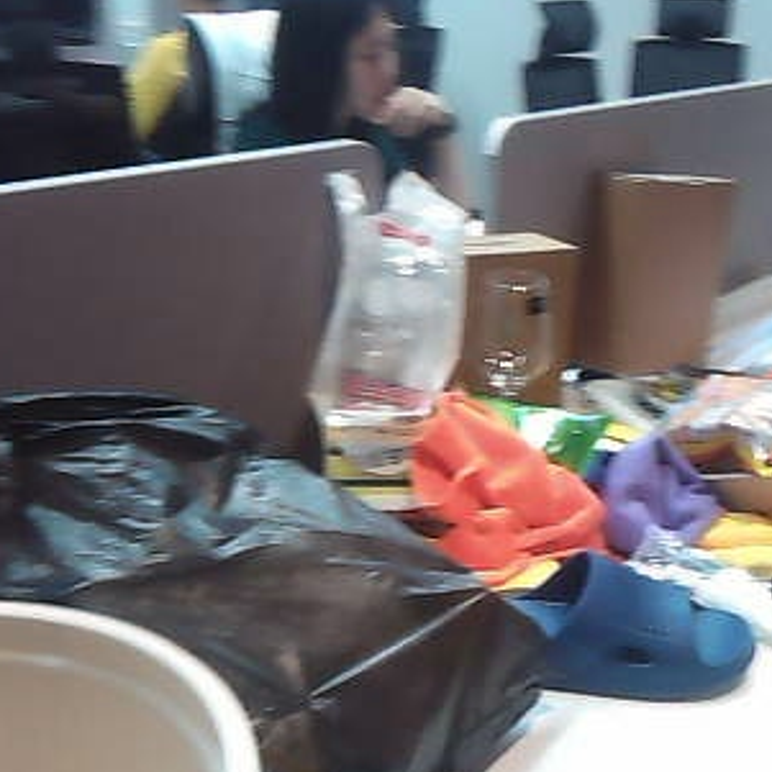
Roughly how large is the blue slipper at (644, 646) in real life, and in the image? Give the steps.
True span ≈ 18.1 cm
Endpoints: (518, 598), (736, 682)
Span in the image = √((736 - 518)² + (682 - 598)²) = 234 px
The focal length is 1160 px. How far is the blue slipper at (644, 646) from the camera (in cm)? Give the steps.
Depth = focal length × true span / span in the image = 1160 × 18.1 / 234 = 89.7 cm
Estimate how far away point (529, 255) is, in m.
1.16
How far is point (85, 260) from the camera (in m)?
0.88
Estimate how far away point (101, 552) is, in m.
0.62
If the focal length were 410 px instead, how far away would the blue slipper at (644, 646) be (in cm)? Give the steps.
Depth = focal length × true span / span in the image = 410 × 18.1 / 234 = 31.7 cm
